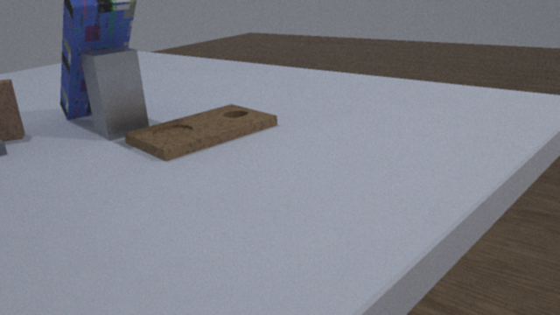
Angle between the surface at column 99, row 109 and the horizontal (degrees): 89 deg
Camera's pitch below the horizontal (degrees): 21 deg
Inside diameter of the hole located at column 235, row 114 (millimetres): 25 mm
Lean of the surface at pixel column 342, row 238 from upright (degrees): 90 deg
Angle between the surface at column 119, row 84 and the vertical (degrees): 0 deg
